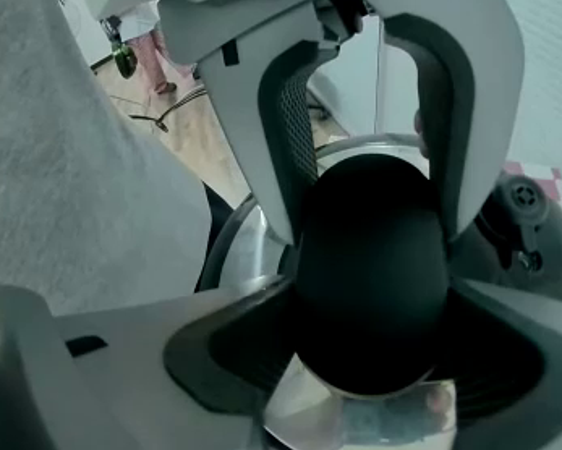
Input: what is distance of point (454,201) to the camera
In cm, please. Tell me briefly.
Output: The picture puts point (454,201) at a depth of 9.0 cm.
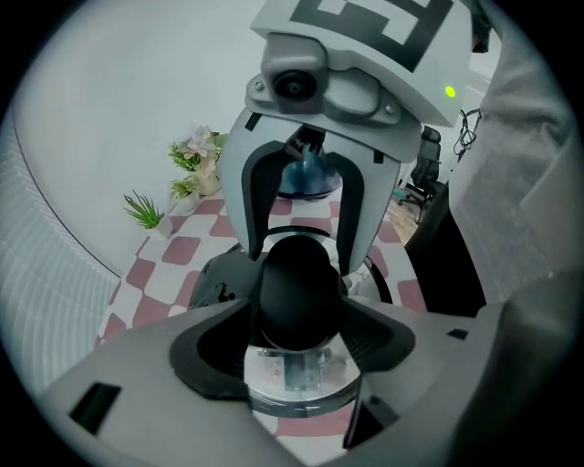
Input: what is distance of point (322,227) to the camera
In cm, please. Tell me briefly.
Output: The picture puts point (322,227) at a depth of 26.7 cm.
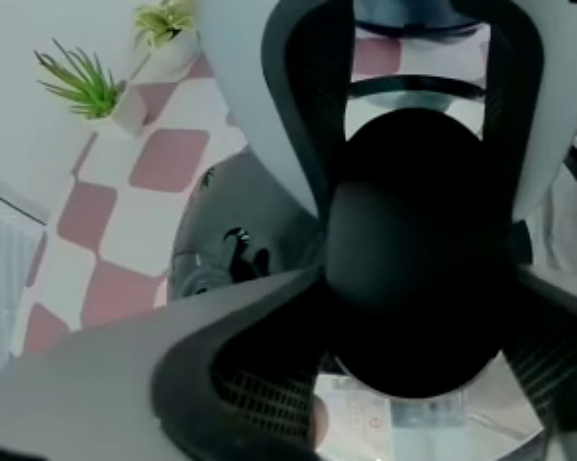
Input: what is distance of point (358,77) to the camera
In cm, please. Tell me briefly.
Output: The picture puts point (358,77) at a depth of 25.6 cm.
